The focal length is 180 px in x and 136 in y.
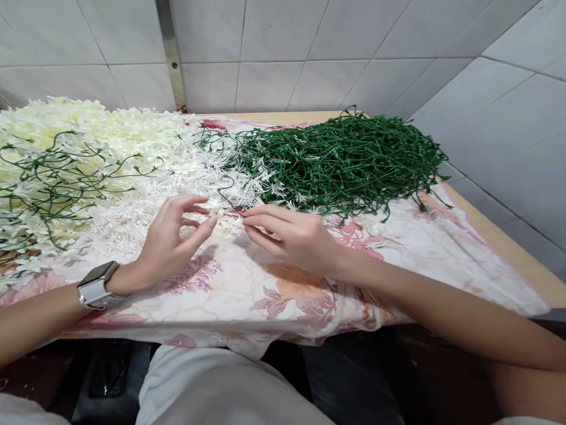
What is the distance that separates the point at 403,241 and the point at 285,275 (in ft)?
0.62

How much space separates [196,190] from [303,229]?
17.6cm

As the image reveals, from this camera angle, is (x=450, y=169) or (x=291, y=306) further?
(x=450, y=169)

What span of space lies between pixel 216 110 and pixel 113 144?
0.35 metres

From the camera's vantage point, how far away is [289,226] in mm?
187

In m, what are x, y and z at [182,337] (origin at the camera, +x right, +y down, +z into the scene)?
(-0.195, 0.337, 0.330)

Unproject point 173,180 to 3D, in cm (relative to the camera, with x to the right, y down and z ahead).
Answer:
(-15.6, -6.3, 23.7)

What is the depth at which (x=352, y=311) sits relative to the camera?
0.26 meters

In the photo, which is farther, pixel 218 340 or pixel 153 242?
pixel 218 340

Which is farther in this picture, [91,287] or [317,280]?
[317,280]

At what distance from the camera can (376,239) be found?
0.33 meters

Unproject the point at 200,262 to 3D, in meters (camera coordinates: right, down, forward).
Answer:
(-0.107, 0.089, 0.226)

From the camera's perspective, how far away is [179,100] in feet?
1.50

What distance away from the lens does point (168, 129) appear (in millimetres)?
299

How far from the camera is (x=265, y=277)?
0.24 metres

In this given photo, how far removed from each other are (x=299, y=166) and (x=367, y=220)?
0.15m

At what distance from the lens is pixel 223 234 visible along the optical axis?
259mm

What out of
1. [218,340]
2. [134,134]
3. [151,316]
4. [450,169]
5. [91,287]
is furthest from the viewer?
[450,169]

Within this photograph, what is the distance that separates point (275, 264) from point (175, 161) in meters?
0.27

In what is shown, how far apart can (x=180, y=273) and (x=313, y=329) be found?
0.18 metres

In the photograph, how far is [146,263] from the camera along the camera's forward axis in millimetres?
152

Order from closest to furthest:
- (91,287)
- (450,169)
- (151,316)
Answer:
(91,287)
(151,316)
(450,169)

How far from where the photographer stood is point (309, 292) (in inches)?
9.80
